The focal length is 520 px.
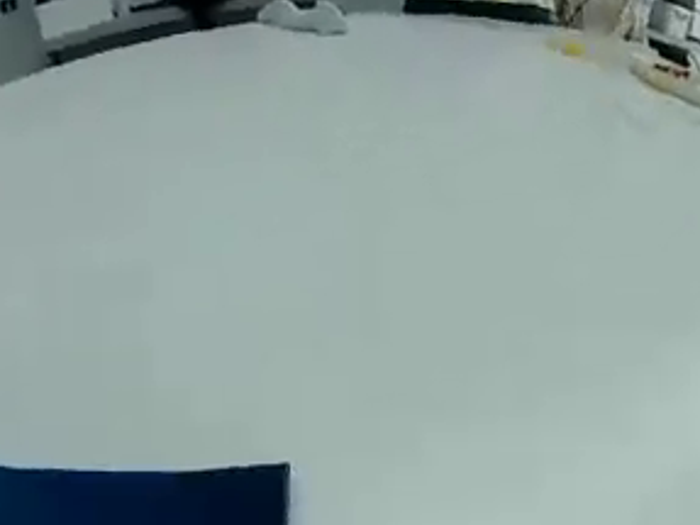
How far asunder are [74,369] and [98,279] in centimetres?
6.7

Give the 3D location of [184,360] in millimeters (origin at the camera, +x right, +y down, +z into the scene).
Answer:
(-68, 39, 200)

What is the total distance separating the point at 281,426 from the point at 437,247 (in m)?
0.137

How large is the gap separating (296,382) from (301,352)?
0.62 inches

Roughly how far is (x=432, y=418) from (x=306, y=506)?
5.8cm

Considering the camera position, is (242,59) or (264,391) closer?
(264,391)

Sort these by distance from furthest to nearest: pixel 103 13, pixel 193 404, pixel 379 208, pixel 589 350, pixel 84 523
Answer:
pixel 103 13 > pixel 379 208 > pixel 589 350 > pixel 193 404 > pixel 84 523

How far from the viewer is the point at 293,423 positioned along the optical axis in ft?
0.575

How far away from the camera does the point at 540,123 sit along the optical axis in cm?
46.0

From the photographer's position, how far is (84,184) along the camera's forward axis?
34.6 cm

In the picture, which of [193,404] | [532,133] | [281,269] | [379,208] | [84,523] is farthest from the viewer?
[532,133]

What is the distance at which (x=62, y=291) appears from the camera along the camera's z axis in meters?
0.238

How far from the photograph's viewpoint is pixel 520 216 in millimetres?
306

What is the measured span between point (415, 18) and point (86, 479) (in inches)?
41.87

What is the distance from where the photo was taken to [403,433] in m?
0.174

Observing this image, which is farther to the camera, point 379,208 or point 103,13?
point 103,13

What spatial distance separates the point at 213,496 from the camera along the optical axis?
0.139 m

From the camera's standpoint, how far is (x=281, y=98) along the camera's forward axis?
486 mm

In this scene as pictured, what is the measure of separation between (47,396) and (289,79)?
17.79 inches

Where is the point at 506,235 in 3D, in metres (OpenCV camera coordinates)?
(0.089, -0.019, 0.286)

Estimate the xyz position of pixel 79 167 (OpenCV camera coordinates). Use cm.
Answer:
(-21.2, -8.8, 37.5)

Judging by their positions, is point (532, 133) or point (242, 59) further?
point (242, 59)

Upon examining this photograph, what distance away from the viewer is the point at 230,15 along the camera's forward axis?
1891mm
